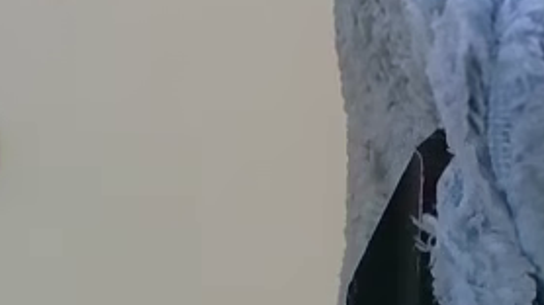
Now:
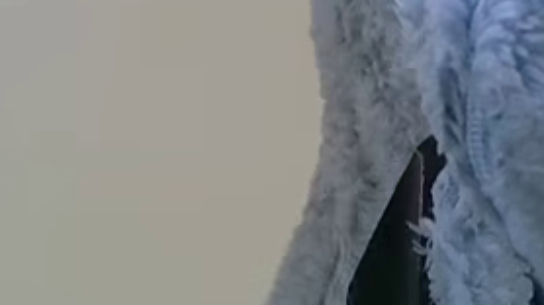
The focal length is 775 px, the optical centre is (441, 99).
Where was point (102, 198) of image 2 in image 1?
[286, 0]
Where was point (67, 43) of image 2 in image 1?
out of view
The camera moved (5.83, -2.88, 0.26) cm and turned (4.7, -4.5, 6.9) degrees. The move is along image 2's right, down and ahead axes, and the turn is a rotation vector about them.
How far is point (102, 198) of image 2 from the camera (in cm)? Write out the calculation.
Same point in image 1: (286, 0)
Lens distortion: small
Without the rotation = (286, 0) rotated by (-4.7, 4.5, -6.9) degrees = (342, 80)
Shift in x = 342 − 102 = 240 px
Pixels from centre = 342 − 441 = -99 px
Depth = (focal length × move right − pixels from centre × move ahead) / shift = (775 × 5.83 − (-99) × 0.26) / 240 = (4518.25 − (-25.74)) / 240 = 4543.99 / 240 = 18.9 cm
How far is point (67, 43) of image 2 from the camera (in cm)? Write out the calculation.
Same point in image 1: out of view, so can't triangulate
Depth by eye ≈ 20.9 cm
